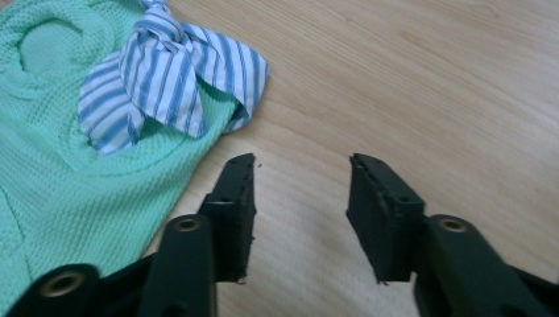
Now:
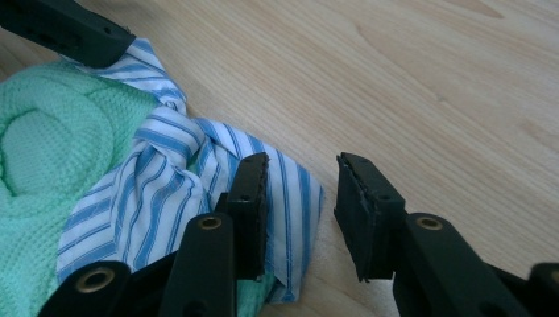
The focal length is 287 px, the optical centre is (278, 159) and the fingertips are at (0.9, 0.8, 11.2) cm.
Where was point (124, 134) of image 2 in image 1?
[121, 33]
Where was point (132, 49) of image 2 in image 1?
out of view
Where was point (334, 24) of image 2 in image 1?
out of view
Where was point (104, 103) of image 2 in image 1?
[104, 13]
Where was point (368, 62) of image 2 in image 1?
out of view
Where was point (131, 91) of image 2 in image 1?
[124, 3]
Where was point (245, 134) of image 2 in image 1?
[214, 31]
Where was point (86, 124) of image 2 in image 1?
[92, 24]
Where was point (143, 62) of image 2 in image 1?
out of view
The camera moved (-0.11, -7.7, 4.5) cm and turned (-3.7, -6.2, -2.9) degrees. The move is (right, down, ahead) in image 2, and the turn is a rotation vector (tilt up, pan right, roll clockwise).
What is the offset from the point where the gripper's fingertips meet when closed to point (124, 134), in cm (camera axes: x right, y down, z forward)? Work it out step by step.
Same point in image 1: (121, 33)
Lens distortion: small
Without the rotation = (121, 33) rotated by (3.7, 6.2, 2.9) degrees = (162, 10)
Parallax in y = 10 - 134 = -124 px
Pixels from centre = 10 - 159 = -149 px
Depth = (focal length × move down - pixels from centre × move ahead) / parallax = (287 × (-7.7) - (-149) × 4.5) / (-124) = (-2209.9 - (-670.5)) / (-124) = -1539.4 / (-124) = 12.4 cm
Right of the camera = (x - centre x) × depth / focal length = (124 - 278) × 12.4 / 287 = -6.7 cm
Down from the camera = (y - centre y) × depth / focal length = (134 - 159) × 12.4 / 287 = -1.1 cm
From the fingertips = (right, down, depth) - fingertips = (-6.7, -1.1, 12.4) - (0.9, 0.8, 11.2) = (-7.6, -1.9, 1.2) cm
Between the fingers? no
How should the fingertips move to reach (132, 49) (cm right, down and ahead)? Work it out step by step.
Same point in image 1: out of view, so can't triangulate
Estimated depth ≈ 13.6 cm
Right of the camera = (x - centre x) × depth / focal length = (132 - 278) × 13.6 / 287 = -6.9 cm
Down from the camera = (y - centre y) × depth / focal length = (49 - 159) × 13.6 / 287 = -5.2 cm
From the fingertips = (right, down, depth) - fingertips = (-6.9, -5.2, 13.6) - (0.9, 0.8, 11.2) = (-7.8, -6.0, 2.4) cm
Between the fingers? no
